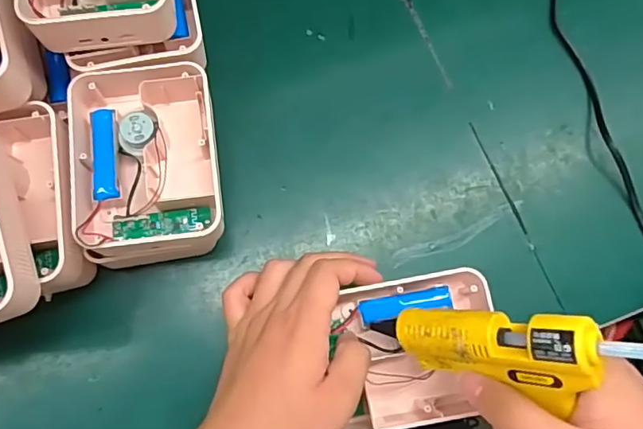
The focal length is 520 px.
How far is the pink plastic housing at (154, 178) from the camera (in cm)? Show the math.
Endpoints: (145, 66), (145, 265)
True span ≈ 14.3 cm
Span in pixels = 265 - 66 = 199 px
Distance = focal length * true span / span in pixels = 520 * 14.3 / 199 = 37.4 cm
